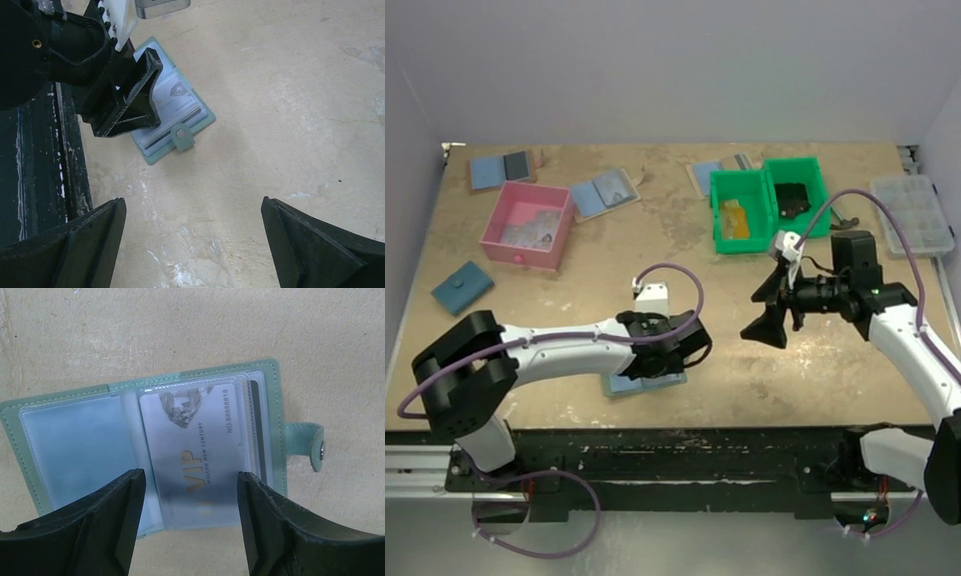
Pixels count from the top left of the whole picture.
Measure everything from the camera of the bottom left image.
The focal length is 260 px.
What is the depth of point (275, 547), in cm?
7.8
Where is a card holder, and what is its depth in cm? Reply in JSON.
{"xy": [10, 416], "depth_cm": 13.5}
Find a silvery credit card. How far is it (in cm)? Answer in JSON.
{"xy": [198, 437], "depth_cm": 15.2}
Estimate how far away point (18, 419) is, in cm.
13.5
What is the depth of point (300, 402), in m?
0.162
